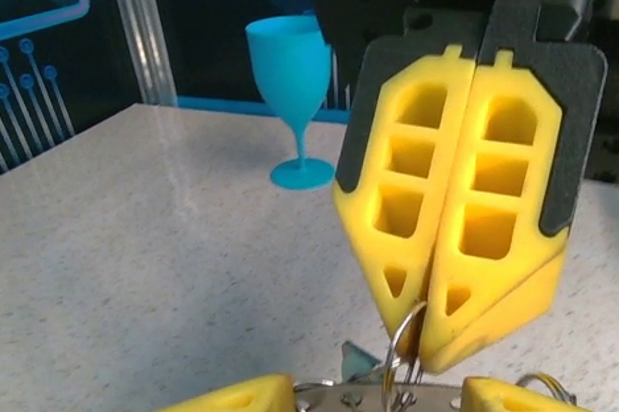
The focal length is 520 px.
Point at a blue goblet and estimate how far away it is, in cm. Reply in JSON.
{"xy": [288, 50], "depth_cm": 47.4}
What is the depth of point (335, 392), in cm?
10.7
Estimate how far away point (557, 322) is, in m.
0.384
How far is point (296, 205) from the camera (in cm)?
53.6
